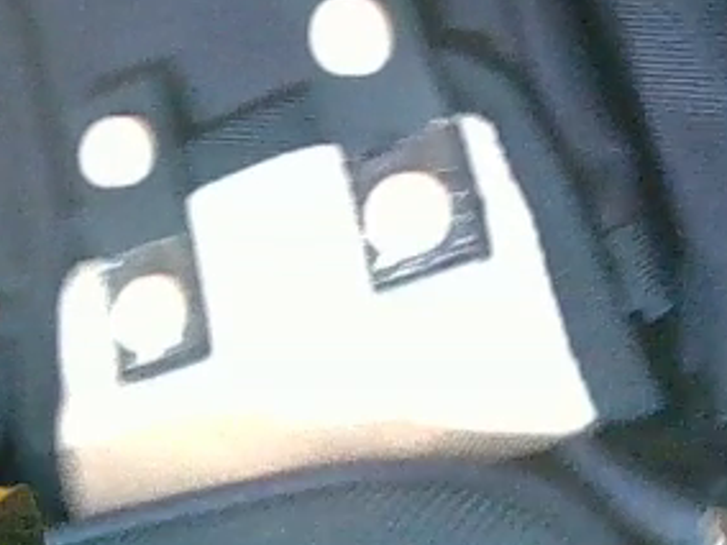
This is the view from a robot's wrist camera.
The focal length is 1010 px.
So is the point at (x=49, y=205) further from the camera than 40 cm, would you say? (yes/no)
no
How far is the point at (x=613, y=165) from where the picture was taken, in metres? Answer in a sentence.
From the viewpoint of this photo, the point at (x=613, y=165) is 0.145 m away.
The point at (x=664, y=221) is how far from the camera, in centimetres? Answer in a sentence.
Seen from the camera, the point at (x=664, y=221) lies at a depth of 14.5 cm.
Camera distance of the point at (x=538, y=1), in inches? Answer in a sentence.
The depth of the point at (x=538, y=1) is 6.0 in.
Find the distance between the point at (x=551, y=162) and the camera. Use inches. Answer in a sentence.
The z-distance from the camera to the point at (x=551, y=162) is 6.0 in.
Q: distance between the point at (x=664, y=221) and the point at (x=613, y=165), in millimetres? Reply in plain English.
Straight-line distance, the point at (x=664, y=221) to the point at (x=613, y=165): 11 mm.
